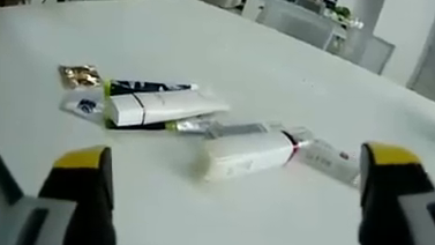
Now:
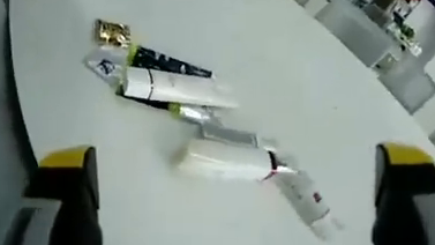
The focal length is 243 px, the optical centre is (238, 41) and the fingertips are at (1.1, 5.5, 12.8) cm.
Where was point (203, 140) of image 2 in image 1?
[217, 139]
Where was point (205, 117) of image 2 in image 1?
[204, 126]
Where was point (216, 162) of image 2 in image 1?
[240, 156]
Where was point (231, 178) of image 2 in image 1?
[257, 170]
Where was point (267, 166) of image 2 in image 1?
[288, 144]
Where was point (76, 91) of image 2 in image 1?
[63, 134]
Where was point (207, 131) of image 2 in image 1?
[216, 132]
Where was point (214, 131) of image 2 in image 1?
[222, 130]
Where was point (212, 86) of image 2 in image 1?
[199, 95]
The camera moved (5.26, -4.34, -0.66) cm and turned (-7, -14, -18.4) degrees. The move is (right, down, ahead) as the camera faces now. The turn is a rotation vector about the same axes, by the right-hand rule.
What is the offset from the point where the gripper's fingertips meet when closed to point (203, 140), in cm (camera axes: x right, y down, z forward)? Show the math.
Same point in image 1: (217, 139)
Lens distortion: small
Without the rotation = (217, 139) rotated by (7, 14, 18.4) degrees = (251, 104)
Disparity in x = 251 - 203 = 48 px
Pixels from centre = 251 - 238 = 13 px
Depth = (focal length * move right - pixels from centre * move ahead) / disparity = (243 * 5.26 - 13 * (-0.66)) / 48 = (1278.18 - (-8.58)) / 48 = 1286.76 / 48 = 26.8 cm
Right of the camera ≈ -4.1 cm
Down from the camera ≈ 11.7 cm
From the fingertips = (right, down, depth) - fingertips = (-4.1, 11.7, 26.8) - (1.1, 5.5, 12.8) = (-5.2, 6.2, 14.0) cm
Between the fingers? no
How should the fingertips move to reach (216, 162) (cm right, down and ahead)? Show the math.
Same point in image 1: (240, 156)
Lens distortion: noticeable, but triangulation still works here
Without the rotation = (240, 156) rotated by (7, 14, 18.4) degrees = (267, 127)
Disparity in x = 267 - 216 = 51 px
Pixels from centre = 267 - 238 = 29 px
Depth = (focal length * move right - pixels from centre * move ahead) / disparity = (243 * 5.26 - 29 * (-0.66)) / 51 = (1278.18 - (-19.14)) / 51 = 1297.32 / 51 = 25.4 cm
Right of the camera ≈ -2.5 cm
Down from the camera ≈ 13.9 cm
From the fingertips = (right, down, depth) - fingertips = (-2.5, 13.9, 25.4) - (1.1, 5.5, 12.8) = (-3.6, 8.4, 12.6) cm
Between the fingers? no
